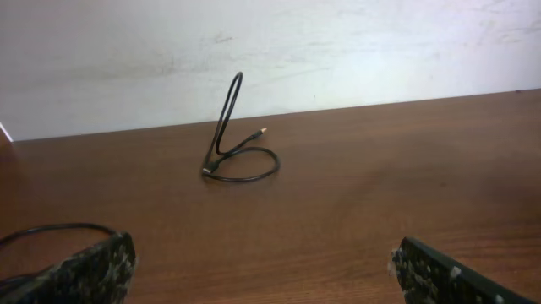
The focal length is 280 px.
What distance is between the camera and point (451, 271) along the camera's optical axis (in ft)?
0.23

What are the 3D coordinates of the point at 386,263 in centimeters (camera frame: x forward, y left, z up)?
(27.4, -11.6, -11.2)

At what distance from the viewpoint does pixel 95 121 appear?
0.61 metres

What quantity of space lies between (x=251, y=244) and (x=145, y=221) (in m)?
0.15

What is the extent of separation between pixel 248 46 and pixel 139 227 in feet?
1.28

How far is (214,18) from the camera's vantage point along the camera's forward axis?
1.711 ft

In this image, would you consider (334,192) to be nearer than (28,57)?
Yes

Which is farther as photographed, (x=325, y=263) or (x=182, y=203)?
(x=182, y=203)

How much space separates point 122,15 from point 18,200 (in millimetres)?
361

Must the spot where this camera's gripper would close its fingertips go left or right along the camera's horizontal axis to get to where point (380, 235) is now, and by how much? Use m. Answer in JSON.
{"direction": "right", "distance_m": 0.124}

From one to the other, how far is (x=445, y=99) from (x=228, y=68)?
494 millimetres

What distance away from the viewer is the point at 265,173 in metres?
0.42

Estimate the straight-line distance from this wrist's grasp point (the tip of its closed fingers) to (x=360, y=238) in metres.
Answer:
0.24

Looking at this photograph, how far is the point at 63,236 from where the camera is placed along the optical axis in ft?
1.12

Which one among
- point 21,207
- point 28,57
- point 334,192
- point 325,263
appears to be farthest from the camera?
point 28,57

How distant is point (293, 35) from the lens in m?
0.55

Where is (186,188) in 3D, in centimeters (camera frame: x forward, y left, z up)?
(41.0, 12.7, -5.4)

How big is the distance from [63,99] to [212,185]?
42.5 cm

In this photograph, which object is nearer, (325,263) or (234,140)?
(325,263)

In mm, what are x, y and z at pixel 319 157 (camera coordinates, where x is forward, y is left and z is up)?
(455, -79, -8)

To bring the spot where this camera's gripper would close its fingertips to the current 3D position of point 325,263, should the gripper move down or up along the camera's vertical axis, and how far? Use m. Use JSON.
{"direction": "down", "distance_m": 0.080}

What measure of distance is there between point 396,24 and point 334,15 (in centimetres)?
13.1

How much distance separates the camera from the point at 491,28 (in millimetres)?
563

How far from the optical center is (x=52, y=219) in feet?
1.23

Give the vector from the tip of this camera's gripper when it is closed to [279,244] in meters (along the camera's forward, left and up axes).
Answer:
(0.211, -0.010, -0.069)

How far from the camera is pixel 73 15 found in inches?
19.84

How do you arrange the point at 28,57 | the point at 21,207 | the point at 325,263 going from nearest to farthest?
the point at 325,263 < the point at 21,207 < the point at 28,57
